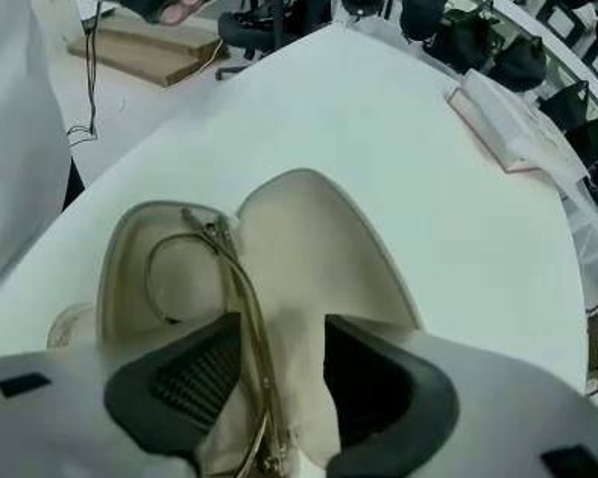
Which sits further from the lens, pixel (90, 217) or pixel (296, 147)?
Pixel (296, 147).
Of the two, pixel (102, 191) and pixel (371, 106), which is closest to the camera?
Pixel (102, 191).
How far into the scene is pixel (79, 144), counting from the camera in centimeters?
Approximately 83.9 cm.
I'd like the distance from the camera to pixel (85, 295). Report lengths in centimeters.
Approximately 12.0 cm.
How far is pixel (296, 147) away from pixel (478, 249) in centimeters?
Approximately 20.9 cm.
Find the real distance, not the image one, between pixel (371, 106) and pixel (85, 295). Report lengths in centimeters.
Approximately 34.7 cm.
